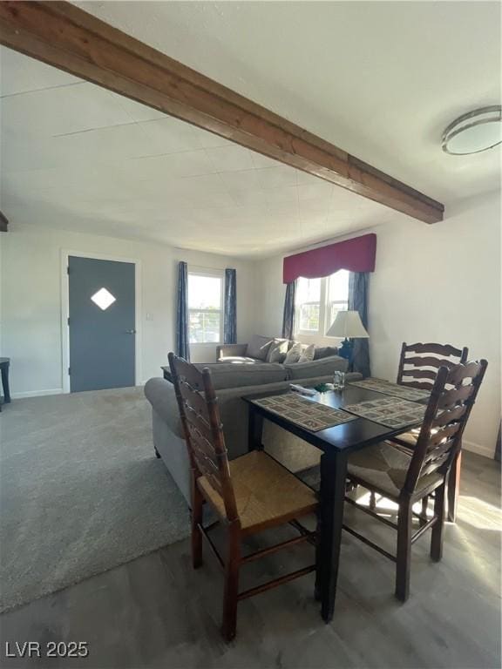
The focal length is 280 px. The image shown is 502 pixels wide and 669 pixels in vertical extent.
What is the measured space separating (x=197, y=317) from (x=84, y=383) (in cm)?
217

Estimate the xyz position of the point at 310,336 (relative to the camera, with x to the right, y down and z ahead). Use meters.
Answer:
(1.00, 0.04, 4.64)

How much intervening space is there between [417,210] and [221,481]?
2900mm

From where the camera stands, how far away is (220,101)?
4.76 ft

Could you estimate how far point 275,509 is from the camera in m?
1.12

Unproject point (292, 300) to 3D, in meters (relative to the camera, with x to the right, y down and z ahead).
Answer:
(0.73, -0.61, 4.89)

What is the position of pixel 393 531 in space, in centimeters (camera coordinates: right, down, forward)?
(82, 113, 159)

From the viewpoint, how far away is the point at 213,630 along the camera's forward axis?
108 cm

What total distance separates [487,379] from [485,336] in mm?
396

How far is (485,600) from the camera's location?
3.99ft

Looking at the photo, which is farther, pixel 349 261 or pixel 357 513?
pixel 349 261

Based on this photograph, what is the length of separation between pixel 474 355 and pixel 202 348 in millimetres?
4135

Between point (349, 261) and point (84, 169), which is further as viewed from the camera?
point (349, 261)

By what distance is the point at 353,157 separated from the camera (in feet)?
6.74

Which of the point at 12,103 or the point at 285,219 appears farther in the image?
the point at 285,219

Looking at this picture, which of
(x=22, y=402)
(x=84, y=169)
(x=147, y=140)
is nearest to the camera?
(x=147, y=140)

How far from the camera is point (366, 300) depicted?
3.63 meters

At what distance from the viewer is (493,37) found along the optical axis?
1156 mm

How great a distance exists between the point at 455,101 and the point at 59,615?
10.0ft

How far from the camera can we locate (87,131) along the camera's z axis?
178cm

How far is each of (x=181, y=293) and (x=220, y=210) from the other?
2179 millimetres

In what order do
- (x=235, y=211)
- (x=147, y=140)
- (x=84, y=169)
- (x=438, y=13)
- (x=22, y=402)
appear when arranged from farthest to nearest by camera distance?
1. (x=22, y=402)
2. (x=235, y=211)
3. (x=84, y=169)
4. (x=147, y=140)
5. (x=438, y=13)

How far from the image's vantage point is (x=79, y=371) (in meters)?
4.20
